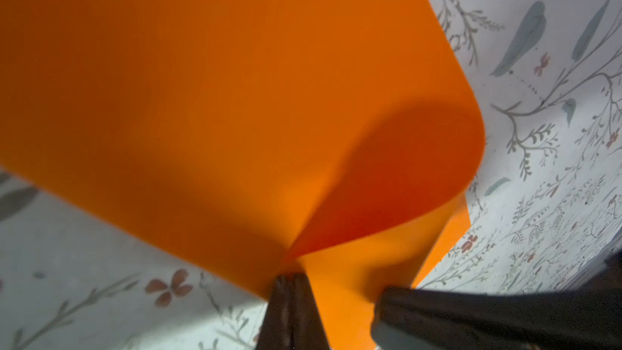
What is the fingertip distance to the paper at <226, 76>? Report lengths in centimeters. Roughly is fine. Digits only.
8

